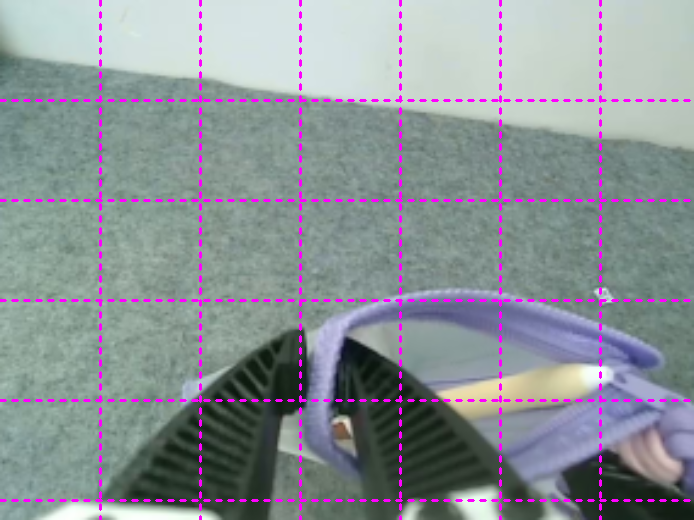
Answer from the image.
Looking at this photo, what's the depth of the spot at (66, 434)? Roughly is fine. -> Approx. 0.27 metres.
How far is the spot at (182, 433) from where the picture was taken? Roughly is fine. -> Approx. 0.09 metres.
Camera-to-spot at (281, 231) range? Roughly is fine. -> Approx. 0.34 metres.
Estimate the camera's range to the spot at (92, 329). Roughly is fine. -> Approx. 0.29 metres.
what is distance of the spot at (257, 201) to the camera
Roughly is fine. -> Approx. 0.34 metres.
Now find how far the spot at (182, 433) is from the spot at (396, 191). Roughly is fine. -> Approx. 0.29 metres.
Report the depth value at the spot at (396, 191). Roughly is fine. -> Approx. 0.36 metres.
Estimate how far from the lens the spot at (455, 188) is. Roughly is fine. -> Approx. 0.37 metres.
